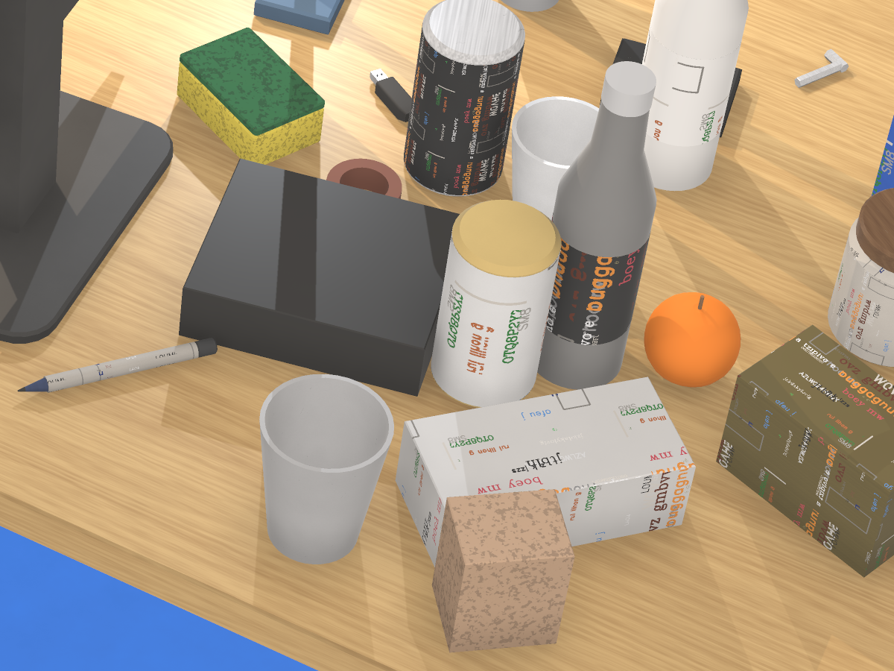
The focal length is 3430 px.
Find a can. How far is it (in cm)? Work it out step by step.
Position in the image: (495, 303)
Opposite edges: (478, 407), (512, 200)
Size in the image = sqrt((512 - 478)^2 + (407 - 200)^2) = 210 px
Actual size ≈ 13.3 cm
Depth = focal length * actual size / size in the image = 3430 * 13.3 / 210 = 217.2 cm
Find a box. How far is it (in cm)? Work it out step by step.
Position in the image: (321, 277)
Opposite edges: (202, 245), (439, 305)
Size in the image = sqrt((439 - 202)^2 + (305 - 245)^2) = 244 px
Actual size ≈ 15.3 cm
Depth = focal length * actual size / size in the image = 3430 * 15.3 / 244 = 215.1 cm
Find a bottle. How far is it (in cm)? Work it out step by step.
Position in the image: (602, 237)
Opposite edges: (553, 216), (649, 234)
Size in the image = sqrt((649 - 553)^2 + (234 - 216)^2) = 98 px
Actual size ≈ 5.9 cm
Depth = focal length * actual size / size in the image = 3430 * 5.9 / 98 = 206.5 cm
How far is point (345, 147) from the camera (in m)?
2.272
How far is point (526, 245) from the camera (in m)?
2.047
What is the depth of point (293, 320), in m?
2.099
